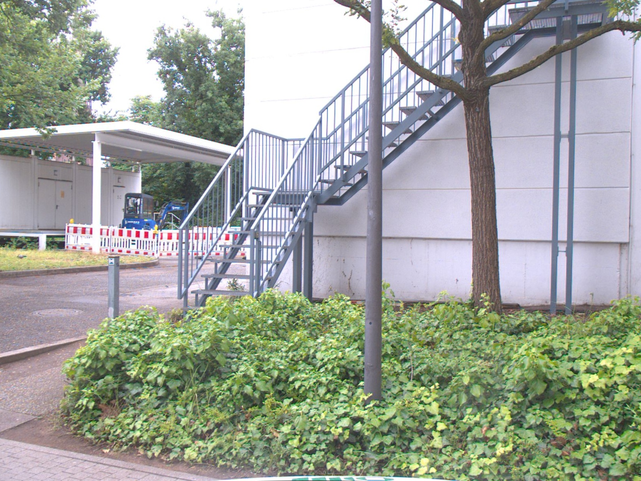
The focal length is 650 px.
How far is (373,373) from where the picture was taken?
4.33 m

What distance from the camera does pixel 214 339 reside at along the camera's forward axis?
4.63m

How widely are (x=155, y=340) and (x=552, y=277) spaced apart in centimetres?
672

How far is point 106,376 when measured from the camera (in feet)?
15.8

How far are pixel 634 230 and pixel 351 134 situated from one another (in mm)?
4546

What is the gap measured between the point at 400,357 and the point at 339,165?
6537 mm

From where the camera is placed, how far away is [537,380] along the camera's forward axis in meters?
3.66

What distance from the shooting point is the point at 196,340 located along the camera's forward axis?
202 inches

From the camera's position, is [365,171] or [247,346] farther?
[365,171]

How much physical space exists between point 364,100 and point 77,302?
6.01 metres

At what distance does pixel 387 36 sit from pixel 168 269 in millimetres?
16044

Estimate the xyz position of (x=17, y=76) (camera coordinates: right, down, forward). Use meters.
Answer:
(-6.47, -3.33, 13.64)

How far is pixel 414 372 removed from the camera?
450cm

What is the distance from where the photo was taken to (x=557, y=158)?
32.0ft

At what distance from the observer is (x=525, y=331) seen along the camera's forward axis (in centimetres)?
561

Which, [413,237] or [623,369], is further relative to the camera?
[413,237]

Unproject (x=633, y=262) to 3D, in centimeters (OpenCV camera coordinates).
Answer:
(454, 30, 947)

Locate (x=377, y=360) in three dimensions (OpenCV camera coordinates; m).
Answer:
(0.41, 0.83, 4.73)

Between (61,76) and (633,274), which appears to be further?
(61,76)

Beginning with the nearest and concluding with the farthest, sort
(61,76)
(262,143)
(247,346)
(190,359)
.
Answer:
(190,359) → (247,346) → (262,143) → (61,76)

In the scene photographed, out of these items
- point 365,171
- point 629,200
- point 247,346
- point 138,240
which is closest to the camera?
point 247,346

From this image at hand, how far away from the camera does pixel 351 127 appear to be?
10868mm

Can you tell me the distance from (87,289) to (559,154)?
9.78m
